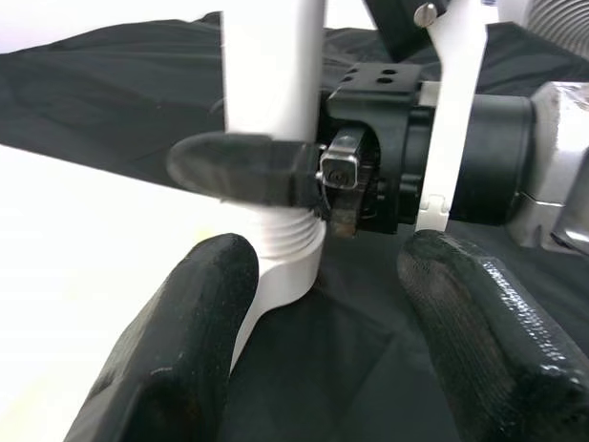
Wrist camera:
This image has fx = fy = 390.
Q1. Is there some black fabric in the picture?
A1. Yes, there is wrinkled black fabric in the picture.

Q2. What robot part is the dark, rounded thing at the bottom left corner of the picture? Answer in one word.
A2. Finger

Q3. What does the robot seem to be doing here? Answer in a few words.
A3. handling a white tube-like part

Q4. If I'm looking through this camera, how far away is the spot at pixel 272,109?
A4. 129 mm

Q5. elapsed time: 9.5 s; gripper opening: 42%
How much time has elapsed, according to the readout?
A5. The elapsed time is 9.5 s.

